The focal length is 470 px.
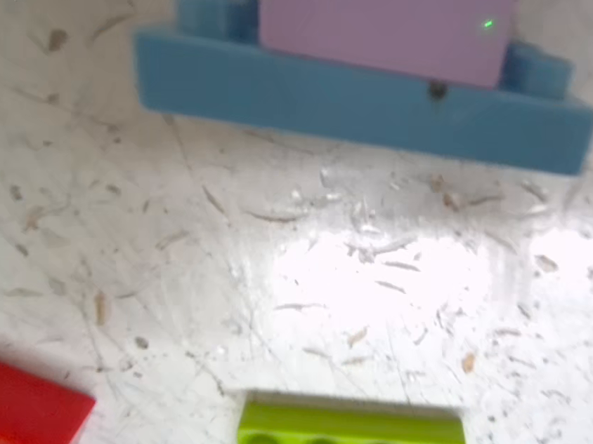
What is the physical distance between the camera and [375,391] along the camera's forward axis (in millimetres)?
126

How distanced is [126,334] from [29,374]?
0.096ft

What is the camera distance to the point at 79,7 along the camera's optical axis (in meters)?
0.10

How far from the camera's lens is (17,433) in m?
0.12

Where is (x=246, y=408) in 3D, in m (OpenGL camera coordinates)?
(-0.013, -0.049, -0.132)

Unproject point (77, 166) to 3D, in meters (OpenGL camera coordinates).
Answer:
(-0.043, 0.010, -0.112)

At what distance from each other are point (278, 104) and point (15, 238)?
8.1 cm

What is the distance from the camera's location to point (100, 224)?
0.382 ft

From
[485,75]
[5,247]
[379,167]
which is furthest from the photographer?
[5,247]

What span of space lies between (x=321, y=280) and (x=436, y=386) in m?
0.04

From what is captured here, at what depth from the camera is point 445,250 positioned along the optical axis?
0.10 m

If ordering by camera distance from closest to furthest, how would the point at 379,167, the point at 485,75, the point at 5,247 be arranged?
the point at 485,75 < the point at 379,167 < the point at 5,247

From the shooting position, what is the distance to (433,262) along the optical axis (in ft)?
0.35

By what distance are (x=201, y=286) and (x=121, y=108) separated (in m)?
0.04

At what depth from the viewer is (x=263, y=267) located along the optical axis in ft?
0.38

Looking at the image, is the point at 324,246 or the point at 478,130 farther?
the point at 324,246

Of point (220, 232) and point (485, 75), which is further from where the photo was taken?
point (220, 232)

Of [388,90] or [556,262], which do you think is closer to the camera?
[388,90]

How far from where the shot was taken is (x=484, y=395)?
0.397ft

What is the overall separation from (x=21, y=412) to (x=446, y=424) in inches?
4.25

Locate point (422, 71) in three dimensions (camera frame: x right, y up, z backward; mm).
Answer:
(17, 19, -63)

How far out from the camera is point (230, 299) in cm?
12.0

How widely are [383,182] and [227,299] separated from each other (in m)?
0.05
